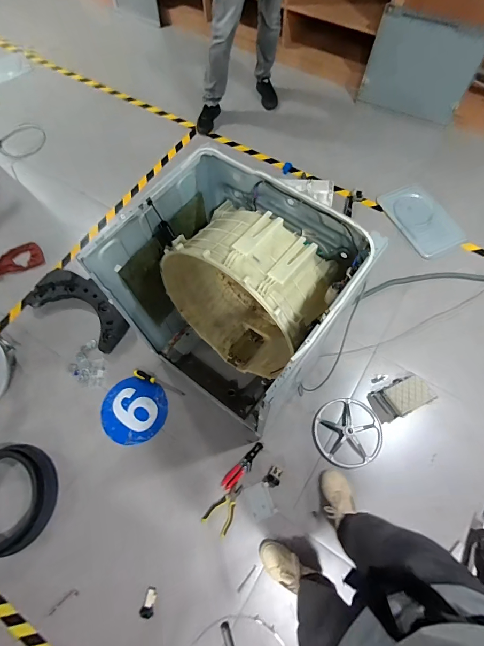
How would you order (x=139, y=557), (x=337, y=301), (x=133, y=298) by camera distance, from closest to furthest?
1. (x=337, y=301)
2. (x=133, y=298)
3. (x=139, y=557)

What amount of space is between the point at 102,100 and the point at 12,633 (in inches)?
100.93

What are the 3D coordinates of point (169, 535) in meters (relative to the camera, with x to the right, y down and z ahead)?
(-0.274, 0.803, 1.266)

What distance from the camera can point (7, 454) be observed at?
1.340 meters

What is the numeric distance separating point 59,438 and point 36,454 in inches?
3.77

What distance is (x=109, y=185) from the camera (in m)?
1.970

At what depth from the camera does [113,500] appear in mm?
1301

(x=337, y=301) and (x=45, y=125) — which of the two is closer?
(x=337, y=301)

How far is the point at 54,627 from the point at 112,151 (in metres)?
2.230

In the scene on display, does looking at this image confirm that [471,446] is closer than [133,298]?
No

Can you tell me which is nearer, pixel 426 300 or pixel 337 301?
pixel 337 301

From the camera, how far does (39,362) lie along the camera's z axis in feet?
4.872

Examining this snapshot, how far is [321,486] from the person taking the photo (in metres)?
1.266

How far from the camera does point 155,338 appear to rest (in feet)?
4.467

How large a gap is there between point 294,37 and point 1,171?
1.969 meters

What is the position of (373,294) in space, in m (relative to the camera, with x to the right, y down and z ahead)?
(0.601, -0.131, 1.535)

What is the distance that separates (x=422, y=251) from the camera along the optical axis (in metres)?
1.673

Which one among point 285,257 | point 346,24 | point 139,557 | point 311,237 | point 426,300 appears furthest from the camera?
point 346,24

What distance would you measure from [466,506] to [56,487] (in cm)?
155.2

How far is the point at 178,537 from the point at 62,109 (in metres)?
2.455

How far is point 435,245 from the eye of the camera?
166.6 cm

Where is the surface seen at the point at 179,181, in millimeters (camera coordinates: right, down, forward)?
(-175, -397, 941)

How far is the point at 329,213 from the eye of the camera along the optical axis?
0.869m
